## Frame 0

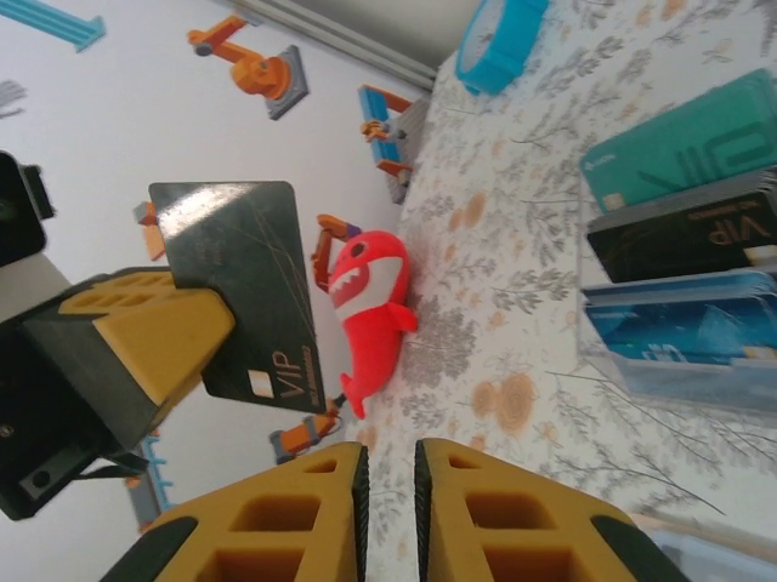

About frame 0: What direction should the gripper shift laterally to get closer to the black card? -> Left.
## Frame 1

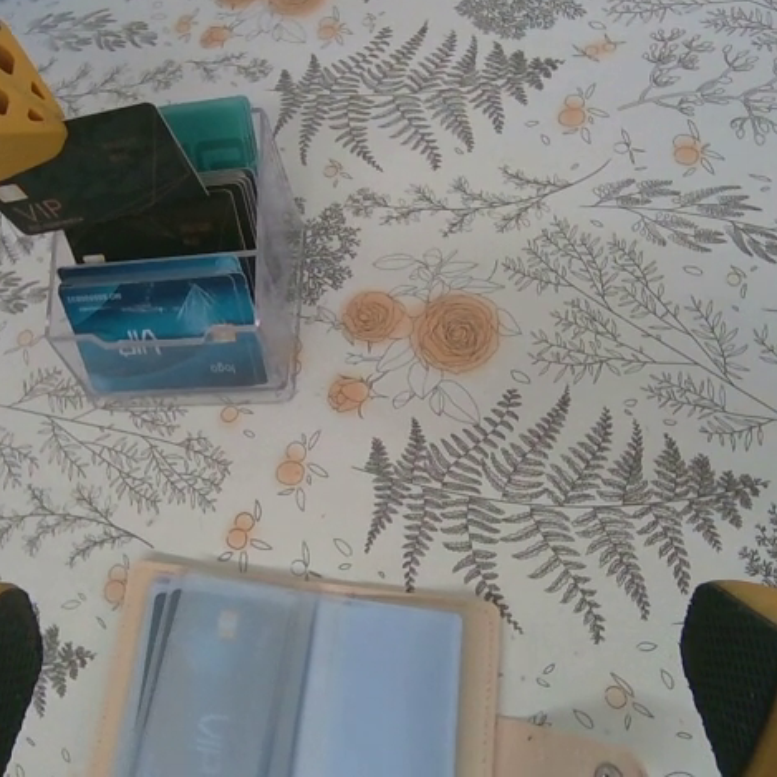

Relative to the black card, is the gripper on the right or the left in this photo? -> Right.
